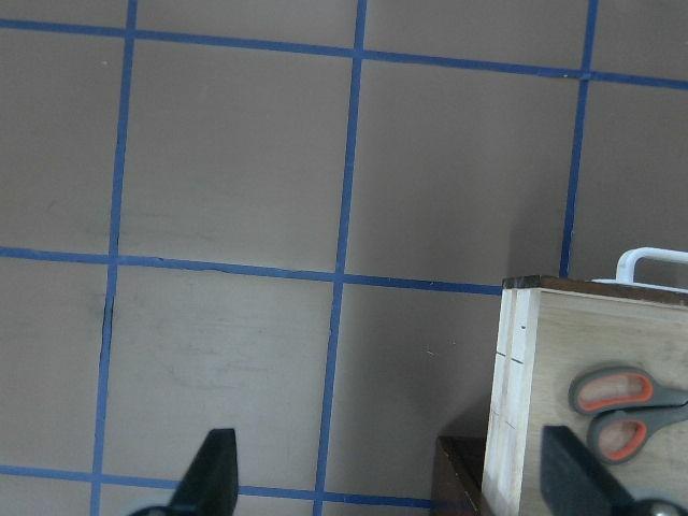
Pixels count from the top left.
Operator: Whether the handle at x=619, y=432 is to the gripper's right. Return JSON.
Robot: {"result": true}
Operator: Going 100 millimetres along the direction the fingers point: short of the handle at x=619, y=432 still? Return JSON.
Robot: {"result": true}
